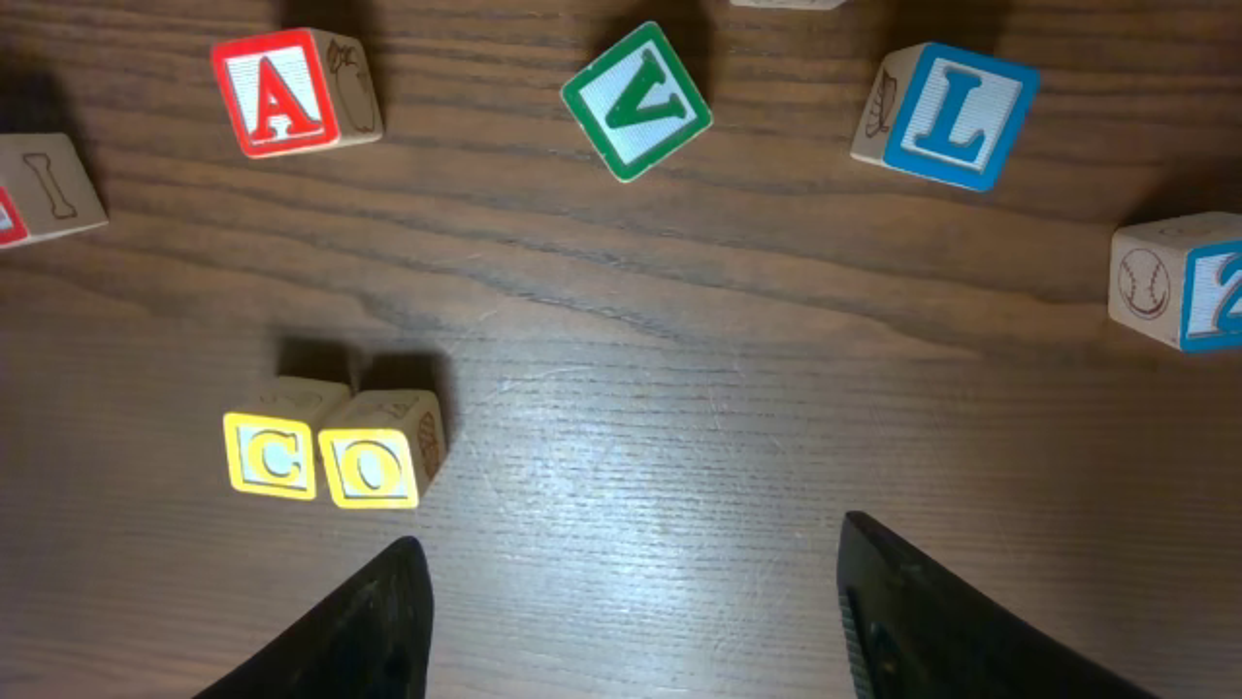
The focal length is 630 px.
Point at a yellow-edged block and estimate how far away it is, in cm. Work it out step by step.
Location: (274, 424)
Endpoints: (273, 496), (290, 377)
Span in the image = sqrt((290 - 273)**2 + (496 - 377)**2) = 120 px
Actual span ~ 4.1 cm
Depth = focal length * actual span / span in the image = 630 * 4.1 / 120 = 21.5 cm
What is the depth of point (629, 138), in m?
0.16
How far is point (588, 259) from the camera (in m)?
0.21
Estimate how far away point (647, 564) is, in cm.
24.6
